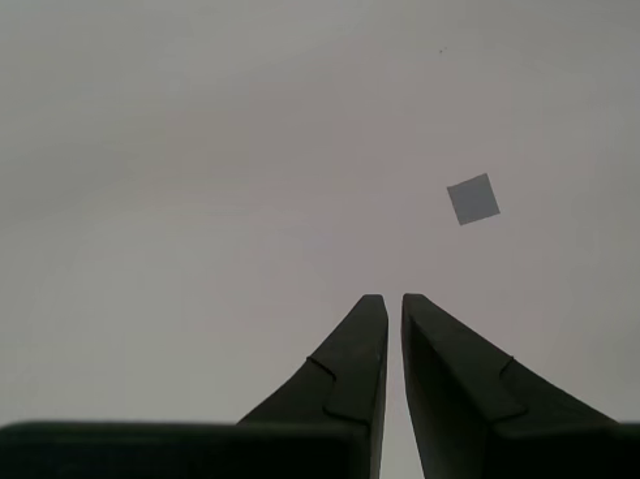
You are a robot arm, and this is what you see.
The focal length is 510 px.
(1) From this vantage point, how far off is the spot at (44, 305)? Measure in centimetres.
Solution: 34.1 centimeters
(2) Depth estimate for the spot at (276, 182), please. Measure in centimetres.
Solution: 30.3 centimeters
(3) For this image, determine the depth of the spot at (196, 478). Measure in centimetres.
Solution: 3.5 centimeters
